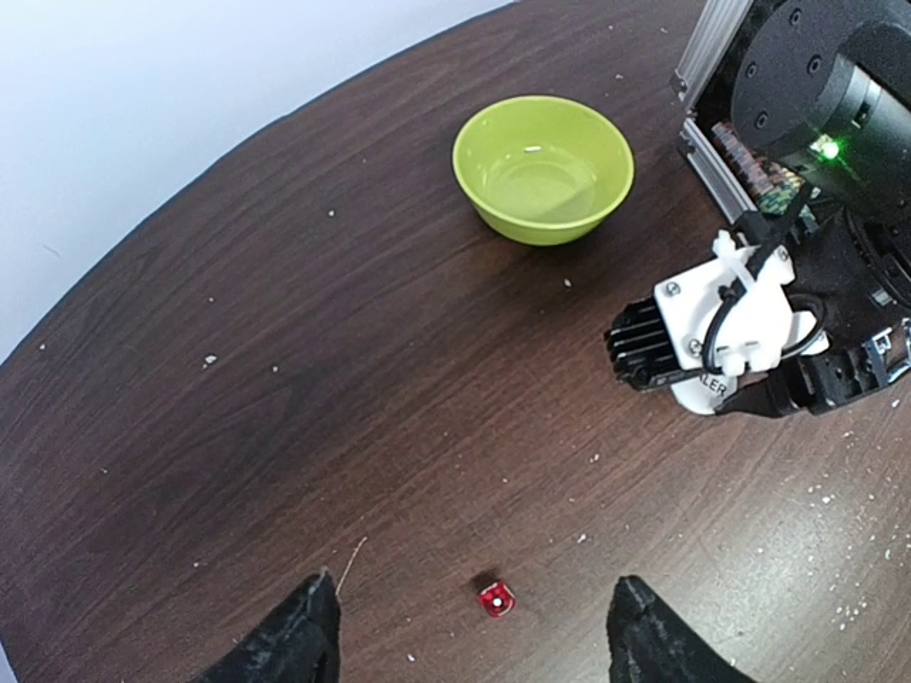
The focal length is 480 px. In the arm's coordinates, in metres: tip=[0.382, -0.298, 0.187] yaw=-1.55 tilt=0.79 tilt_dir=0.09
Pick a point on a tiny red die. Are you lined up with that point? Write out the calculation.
Tiny red die: at (494, 598)
Going straight down, the gripper lands at: (492, 559)
Offset right in the picture ≈ 0.002 m
Offset up in the picture ≈ -0.022 m
Picture right, in the arm's axes = (cos(yaw), sin(yaw)) = (cos(-1.55), sin(-1.55)) = (0.021, -1.000)
Picture up, in the arm's axes = (-sin(yaw), cos(yaw)) = (1.000, 0.021)
Move = offset right × picture right + offset up × picture up = 0.002 × (0.021, -1.000) + (-0.022) × (1.000, 0.021) = (-0.022, -0.002) m
New position = tip + move = (0.382, -0.298) + (-0.022, -0.002) = (0.360, -0.300) m
Length of the move = √((-0.022)² + (-0.002)²) = 0.022 m
Lined up (within 0.02 m)? 0.022 ≥ 0.02, so no
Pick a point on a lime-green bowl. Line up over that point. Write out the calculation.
Lime-green bowl: at (543, 164)
Going straight down, the gripper lands at: (492, 559)
Offset right in the picture ≈ 0.039 m
Offset up in the picture ≈ 0.261 m
Picture right, in the arm's axes = (cos(yaw), sin(yaw)) = (cos(-1.55), sin(-1.55)) = (0.021, -1.000)
Picture up, in the arm's axes = (-sin(yaw), cos(yaw)) = (1.000, 0.021)
Move = offset right × picture right + offset up × picture up = 0.039 × (0.021, -1.000) + 0.261 × (1.000, 0.021) = (0.262, -0.034) m
New position = tip + move = (0.382, -0.298) + (0.262, -0.034) = (0.644, -0.332) m
Length of the move = √(0.262² + (-0.034)²) = 0.264 m
Lined up before moving (within 0.02 m)? 0.264 ≥ 0.02, so no
